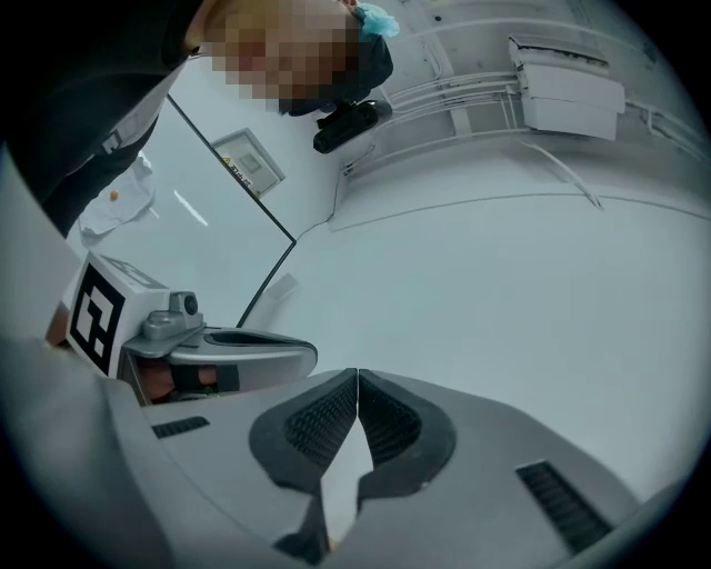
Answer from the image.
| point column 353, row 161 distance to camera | 150 cm. |
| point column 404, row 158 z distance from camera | 136 cm. |
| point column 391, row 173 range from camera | 142 cm. |
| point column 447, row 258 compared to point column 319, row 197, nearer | Point column 447, row 258. |
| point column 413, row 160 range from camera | 132 cm. |
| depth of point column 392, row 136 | 126 cm. |
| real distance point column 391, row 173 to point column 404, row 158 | 21 cm. |
